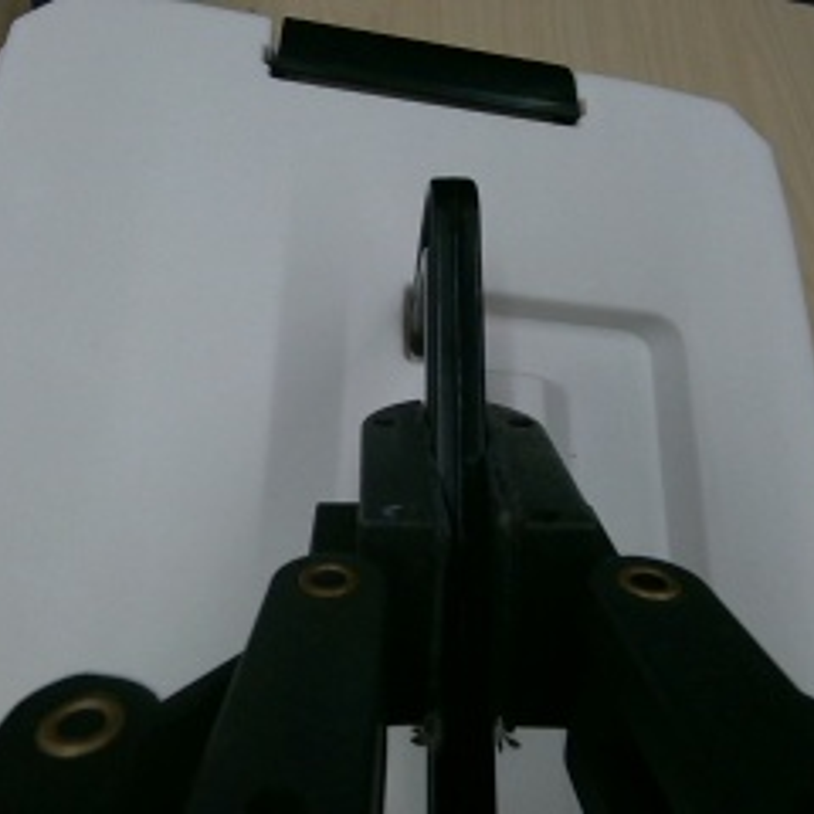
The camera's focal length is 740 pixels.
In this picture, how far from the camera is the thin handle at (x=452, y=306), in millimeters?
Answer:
99 millimeters
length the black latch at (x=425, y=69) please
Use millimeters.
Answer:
65 millimeters
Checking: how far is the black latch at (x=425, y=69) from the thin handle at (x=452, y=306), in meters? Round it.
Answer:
0.08 meters
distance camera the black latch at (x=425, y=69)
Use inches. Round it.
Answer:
6 inches
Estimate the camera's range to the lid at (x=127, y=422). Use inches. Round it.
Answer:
4 inches
